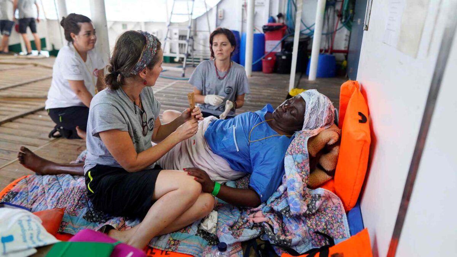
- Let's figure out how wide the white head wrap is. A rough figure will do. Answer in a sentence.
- The estimated width of the white head wrap is 0.2 meters.
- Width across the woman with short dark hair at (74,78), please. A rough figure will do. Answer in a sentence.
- Measured across, the woman with short dark hair at (74,78) comes to 0.3 meters.
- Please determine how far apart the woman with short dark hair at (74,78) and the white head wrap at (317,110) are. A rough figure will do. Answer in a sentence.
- Measured point to point, the woman with short dark hair at (74,78) and the white head wrap at (317,110) are 1.7 meters apart.
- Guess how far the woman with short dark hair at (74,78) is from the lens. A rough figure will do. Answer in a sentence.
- The woman with short dark hair at (74,78) sits 2.8 meters from the camera.
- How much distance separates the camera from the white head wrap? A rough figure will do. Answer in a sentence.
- In this image, the depth of the white head wrap is roughly 1.9 meters.
